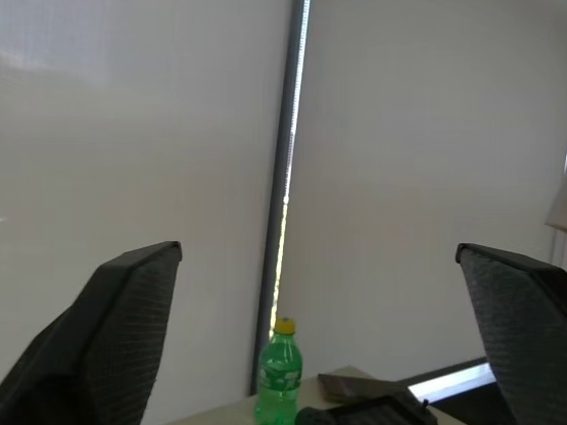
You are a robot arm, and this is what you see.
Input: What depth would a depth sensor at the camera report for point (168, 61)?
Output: 64.4 centimeters
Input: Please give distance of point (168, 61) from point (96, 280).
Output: 64.1 centimeters
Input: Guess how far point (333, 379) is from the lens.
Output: 77.2 centimeters
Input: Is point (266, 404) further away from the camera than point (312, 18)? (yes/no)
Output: no
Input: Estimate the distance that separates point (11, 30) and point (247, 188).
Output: 41.6 centimeters
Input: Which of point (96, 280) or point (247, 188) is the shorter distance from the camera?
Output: point (96, 280)
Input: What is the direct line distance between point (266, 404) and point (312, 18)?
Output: 69.1 centimeters
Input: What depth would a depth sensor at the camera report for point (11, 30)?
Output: 51.9 centimeters
